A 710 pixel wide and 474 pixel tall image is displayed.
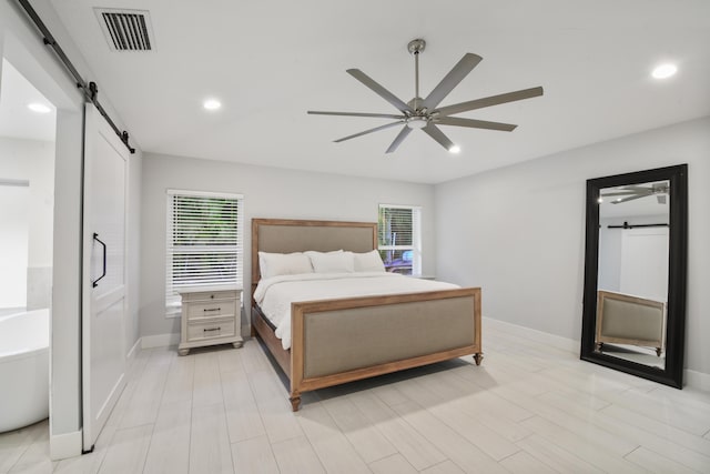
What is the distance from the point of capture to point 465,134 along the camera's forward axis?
11.0 ft

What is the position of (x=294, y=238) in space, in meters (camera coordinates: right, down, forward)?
(-0.88, 0.02, 4.59)

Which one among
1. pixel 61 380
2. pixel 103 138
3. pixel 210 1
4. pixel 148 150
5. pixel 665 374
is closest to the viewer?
pixel 210 1

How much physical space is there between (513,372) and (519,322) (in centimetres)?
146

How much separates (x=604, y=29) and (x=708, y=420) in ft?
9.08

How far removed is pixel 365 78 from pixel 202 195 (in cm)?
321

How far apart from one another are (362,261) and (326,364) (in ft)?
7.79

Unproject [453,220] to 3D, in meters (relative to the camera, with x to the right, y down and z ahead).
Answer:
(1.73, -0.29, 5.52)

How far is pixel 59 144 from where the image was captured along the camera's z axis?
182 centimetres

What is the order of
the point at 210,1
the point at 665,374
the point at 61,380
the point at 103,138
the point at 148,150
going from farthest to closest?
the point at 148,150 → the point at 665,374 → the point at 103,138 → the point at 61,380 → the point at 210,1

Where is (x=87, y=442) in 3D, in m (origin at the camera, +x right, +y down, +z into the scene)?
(-1.60, 1.23, 1.87)

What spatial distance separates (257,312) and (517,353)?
312 cm

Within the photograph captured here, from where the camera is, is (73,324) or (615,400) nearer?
(73,324)

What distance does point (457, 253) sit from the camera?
5.40 meters

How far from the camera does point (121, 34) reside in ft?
5.52

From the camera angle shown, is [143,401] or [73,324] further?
[143,401]

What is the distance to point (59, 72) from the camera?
1587mm

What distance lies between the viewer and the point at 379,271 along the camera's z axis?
15.6 ft

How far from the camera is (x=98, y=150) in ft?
6.75

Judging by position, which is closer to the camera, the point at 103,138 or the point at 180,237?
the point at 103,138

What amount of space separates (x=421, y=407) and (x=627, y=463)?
1.21m

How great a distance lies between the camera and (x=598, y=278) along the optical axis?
3.42 m

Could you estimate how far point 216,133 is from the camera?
3.23 metres
